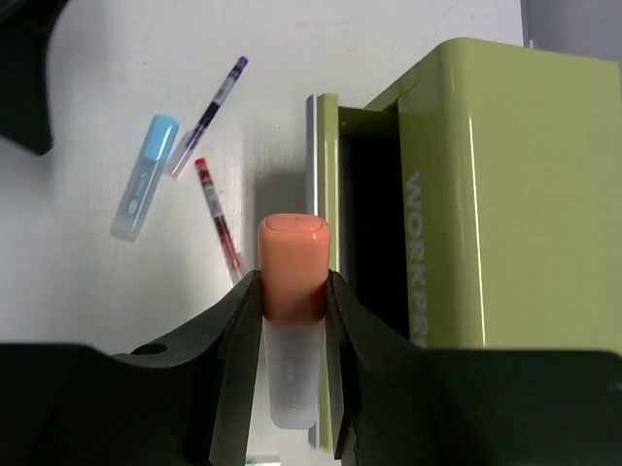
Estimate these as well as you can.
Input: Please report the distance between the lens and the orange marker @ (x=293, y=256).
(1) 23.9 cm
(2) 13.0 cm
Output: (2)
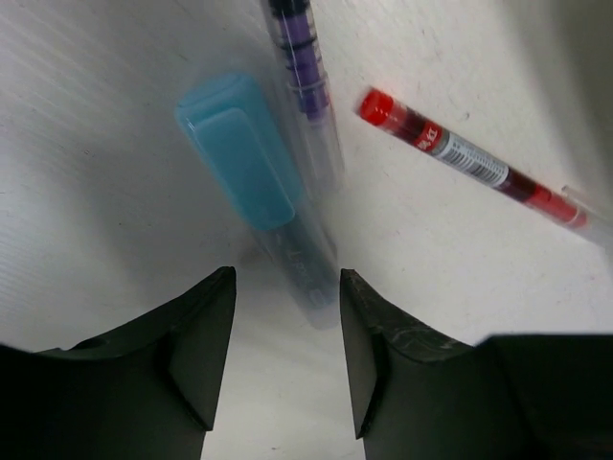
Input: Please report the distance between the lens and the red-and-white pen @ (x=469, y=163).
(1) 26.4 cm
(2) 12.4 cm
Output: (2)
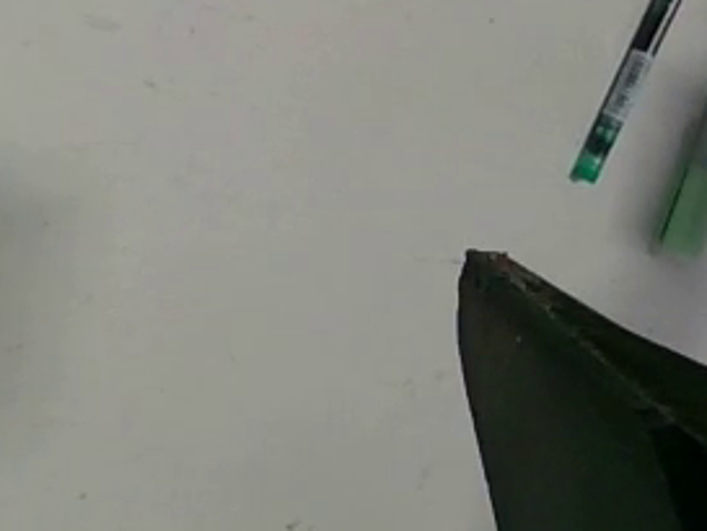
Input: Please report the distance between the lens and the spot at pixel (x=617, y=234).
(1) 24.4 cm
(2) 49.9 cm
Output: (2)
